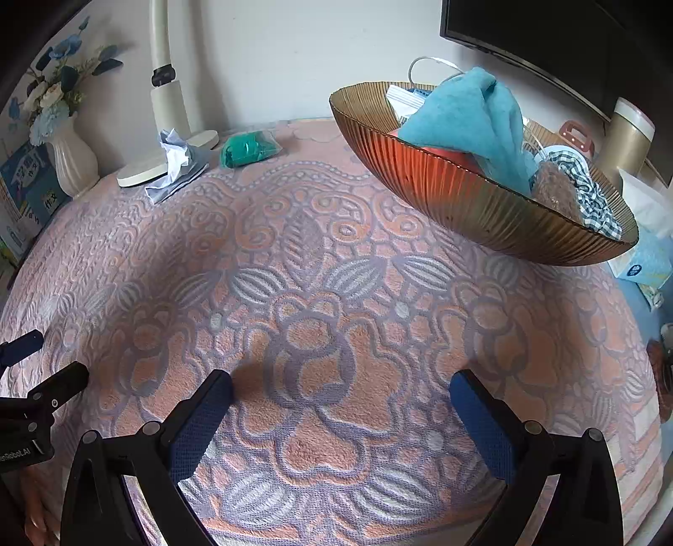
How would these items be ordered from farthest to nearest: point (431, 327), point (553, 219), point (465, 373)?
point (431, 327)
point (465, 373)
point (553, 219)

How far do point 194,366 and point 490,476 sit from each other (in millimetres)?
151

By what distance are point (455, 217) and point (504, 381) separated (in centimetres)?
8.4

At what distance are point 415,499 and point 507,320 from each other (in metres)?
0.104

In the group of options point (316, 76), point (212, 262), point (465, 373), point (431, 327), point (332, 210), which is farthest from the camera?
point (316, 76)

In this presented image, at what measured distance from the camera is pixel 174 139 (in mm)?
179

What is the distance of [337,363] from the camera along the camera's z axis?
4.54 inches

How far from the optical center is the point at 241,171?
216 mm

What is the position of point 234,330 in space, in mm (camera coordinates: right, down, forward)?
(-53, 17, 124)

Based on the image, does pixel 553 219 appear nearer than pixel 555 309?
Yes

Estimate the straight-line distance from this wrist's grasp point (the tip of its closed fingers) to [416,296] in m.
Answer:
0.055

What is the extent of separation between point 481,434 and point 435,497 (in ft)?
0.117

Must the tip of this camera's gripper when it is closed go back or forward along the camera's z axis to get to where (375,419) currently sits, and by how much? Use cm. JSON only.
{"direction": "back", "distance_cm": 2.9}

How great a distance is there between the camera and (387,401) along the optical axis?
0.105 meters

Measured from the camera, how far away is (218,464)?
0.087m

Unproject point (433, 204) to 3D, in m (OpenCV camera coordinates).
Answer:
(0.045, -0.044, 0.112)

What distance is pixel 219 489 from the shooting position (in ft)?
0.263

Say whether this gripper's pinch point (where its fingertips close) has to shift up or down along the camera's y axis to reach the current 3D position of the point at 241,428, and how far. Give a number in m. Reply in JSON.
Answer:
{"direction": "down", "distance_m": 0.021}

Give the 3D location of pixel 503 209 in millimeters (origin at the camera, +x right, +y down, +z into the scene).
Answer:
(64, -34, 83)

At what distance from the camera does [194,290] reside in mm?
139

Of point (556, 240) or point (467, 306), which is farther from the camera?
point (467, 306)

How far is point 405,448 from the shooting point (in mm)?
92

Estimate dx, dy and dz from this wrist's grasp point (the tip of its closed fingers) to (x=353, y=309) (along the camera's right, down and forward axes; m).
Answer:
(0.006, -0.030, 0.002)

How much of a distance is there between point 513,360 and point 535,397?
0.081 feet

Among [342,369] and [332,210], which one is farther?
[332,210]

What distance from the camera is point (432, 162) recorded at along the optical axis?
3.44 inches

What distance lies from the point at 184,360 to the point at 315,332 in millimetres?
71
